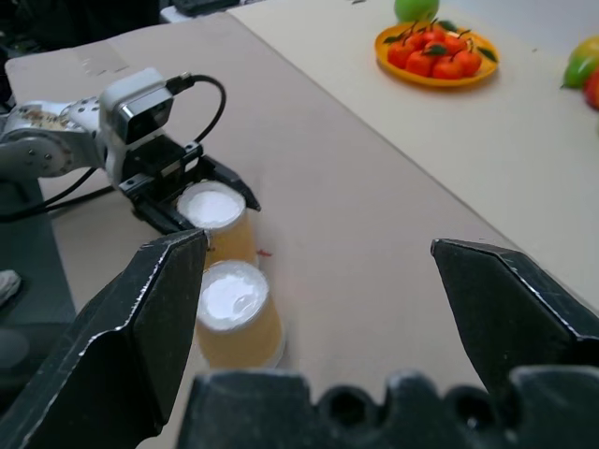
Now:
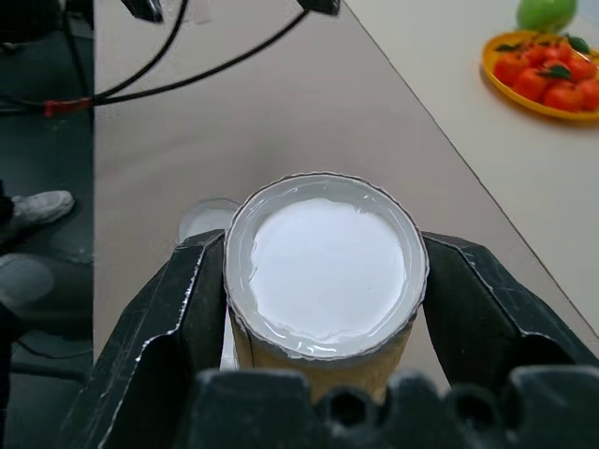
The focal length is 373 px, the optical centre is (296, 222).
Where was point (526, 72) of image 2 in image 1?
[413, 55]
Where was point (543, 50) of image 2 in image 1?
[421, 35]
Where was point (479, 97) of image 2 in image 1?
[381, 83]
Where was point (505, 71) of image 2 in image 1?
[397, 57]
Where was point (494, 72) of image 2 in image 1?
[388, 60]
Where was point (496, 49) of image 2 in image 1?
[385, 41]
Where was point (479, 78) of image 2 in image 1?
[377, 67]
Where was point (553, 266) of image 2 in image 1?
[472, 203]
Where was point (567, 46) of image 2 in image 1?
[440, 28]
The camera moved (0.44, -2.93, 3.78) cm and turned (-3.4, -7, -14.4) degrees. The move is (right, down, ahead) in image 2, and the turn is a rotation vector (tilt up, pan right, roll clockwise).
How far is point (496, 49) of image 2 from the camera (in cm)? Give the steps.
Match in image 1: (385, 41)
Lens distortion: small
With the camera's turn undone = (385, 41) rotated by (3.4, 7, 14.4) degrees = (487, 40)
Shift in x = 487 − 496 = -9 px, too small to triangulate
Estimated depth ≈ 51.4 cm
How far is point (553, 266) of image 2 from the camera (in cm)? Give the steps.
Match in image 1: (472, 203)
Lens distortion: small
With the camera's turn undone = (472, 203) rotated by (3.4, 7, 14.4) degrees = (533, 232)
Shift in y = 232 − 266 = -34 px
Pixels from centre = 232 − 222 = 10 px
Depth = (focal length × move down − pixels from centre × move ahead) ÷ shift = (373 × (-2.93) − 10 × 3.78) ÷ (-34) = (-1092.89 − 37.8) ÷ (-34) = -1130.69 ÷ (-34) = 33.3 cm
